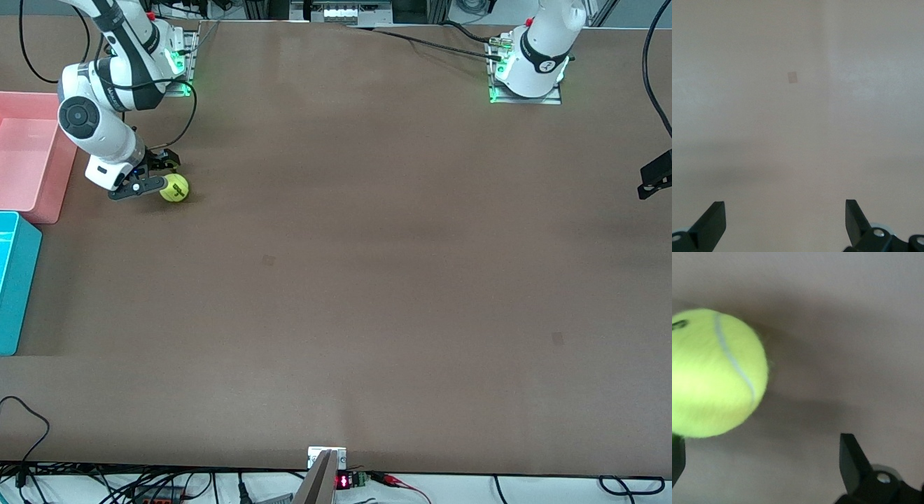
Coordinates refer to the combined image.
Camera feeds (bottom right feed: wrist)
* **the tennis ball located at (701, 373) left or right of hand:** Left
